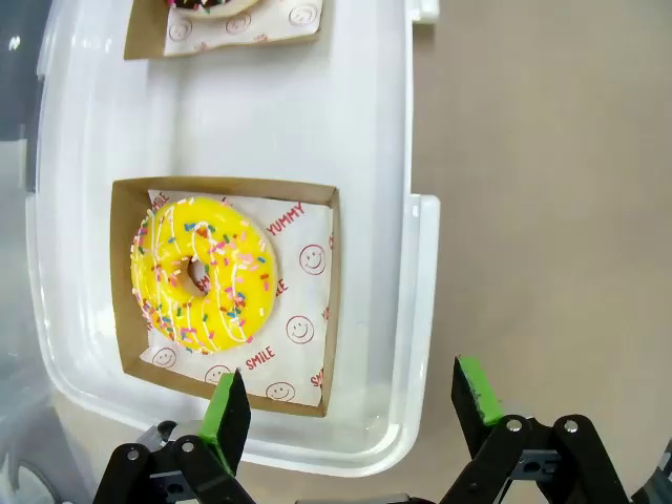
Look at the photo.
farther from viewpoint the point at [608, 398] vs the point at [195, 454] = point at [608, 398]
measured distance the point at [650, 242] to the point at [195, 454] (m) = 0.28
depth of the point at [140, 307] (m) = 0.23
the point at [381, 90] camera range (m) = 0.20
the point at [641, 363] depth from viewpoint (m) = 0.21
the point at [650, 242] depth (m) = 0.20
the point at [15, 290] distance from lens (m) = 0.25
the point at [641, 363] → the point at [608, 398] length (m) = 0.04
